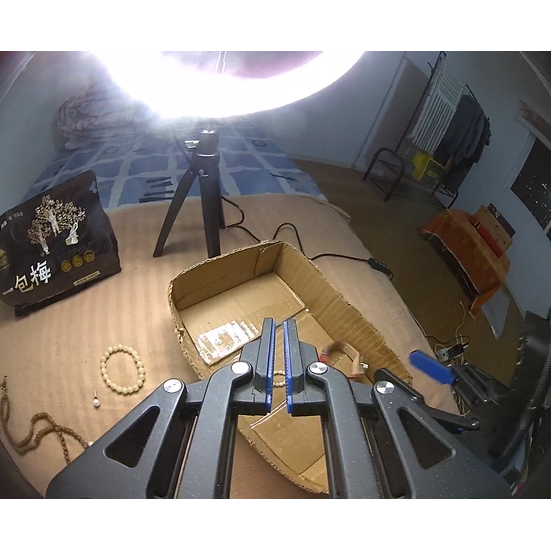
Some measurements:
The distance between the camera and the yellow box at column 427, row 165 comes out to 141.8 cm.
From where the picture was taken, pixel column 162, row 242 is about 28.9 cm away.
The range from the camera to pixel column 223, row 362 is 22.3 cm.
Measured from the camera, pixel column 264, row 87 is 14.4 cm away.
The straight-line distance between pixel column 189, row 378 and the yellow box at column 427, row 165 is 218.8 cm.
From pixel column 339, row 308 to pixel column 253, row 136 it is 89.0 cm.
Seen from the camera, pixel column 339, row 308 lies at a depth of 26.2 cm.
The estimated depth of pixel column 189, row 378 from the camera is 20.9 cm.
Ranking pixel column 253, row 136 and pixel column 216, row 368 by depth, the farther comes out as pixel column 253, row 136.
